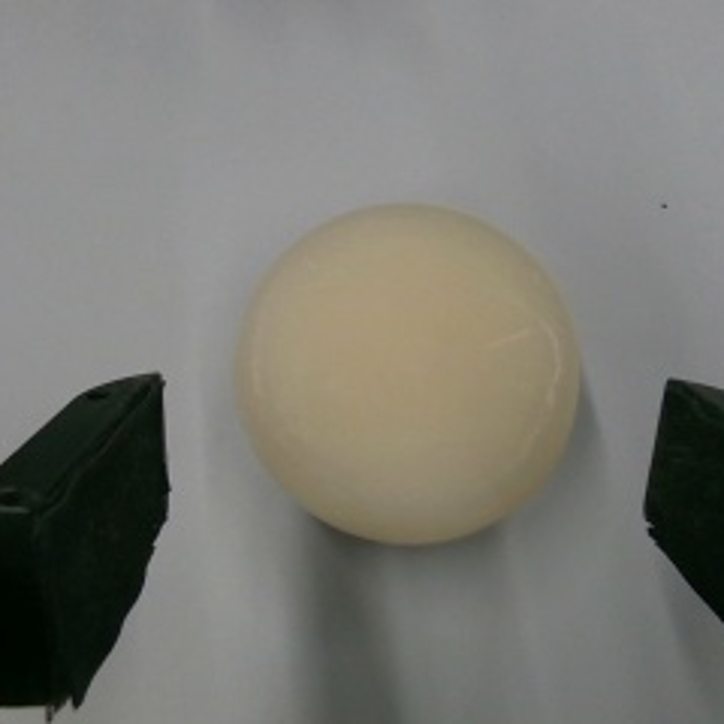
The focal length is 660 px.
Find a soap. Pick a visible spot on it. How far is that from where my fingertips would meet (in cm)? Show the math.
Where the fingertips would meet: pixel (394, 399), depth ≈ 11.2 cm
Soap: pixel (405, 372), depth ≈ 11.4 cm
Forward = object depth − fingertip depth = 11.4 − 11.2 = 0.2 cm
Right of the fingertips ≈ 0.2 cm
Down from the fingertips ≈ -0.5 cm
Straight-line distance = √(forward² + right² + down²) = √(0.2² + 0.2² + (-0.5)²) = 0.6 cm
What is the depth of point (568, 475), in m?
0.146
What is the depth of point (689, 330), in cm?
15.5
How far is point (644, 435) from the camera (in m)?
0.148
